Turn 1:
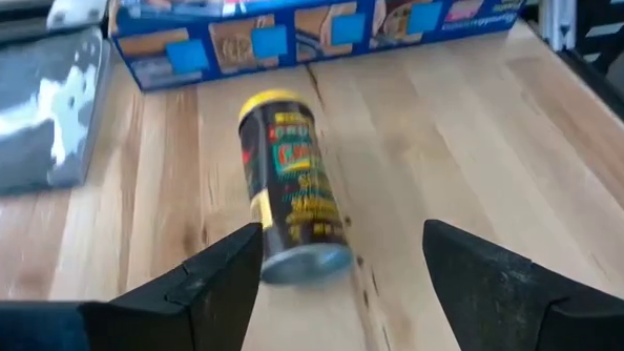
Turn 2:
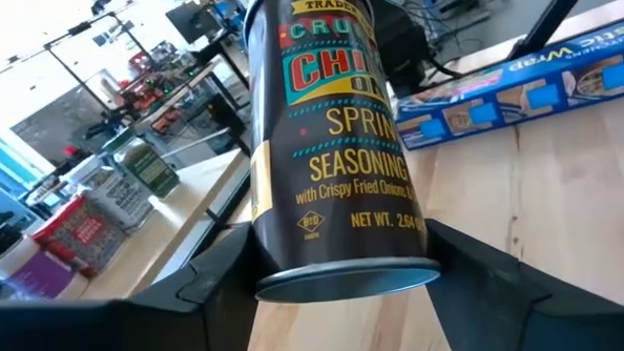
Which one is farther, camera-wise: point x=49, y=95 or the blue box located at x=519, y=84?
point x=49, y=95
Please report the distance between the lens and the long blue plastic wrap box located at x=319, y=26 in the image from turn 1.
27.5 cm
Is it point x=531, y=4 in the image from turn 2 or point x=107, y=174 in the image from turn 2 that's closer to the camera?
point x=107, y=174 in the image from turn 2
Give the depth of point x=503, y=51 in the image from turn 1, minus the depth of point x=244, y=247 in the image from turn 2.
22.6 cm
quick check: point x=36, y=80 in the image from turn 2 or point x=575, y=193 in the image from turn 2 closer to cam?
point x=575, y=193 in the image from turn 2
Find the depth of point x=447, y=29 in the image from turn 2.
266.0 cm
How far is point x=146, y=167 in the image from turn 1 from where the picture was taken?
24.3 cm
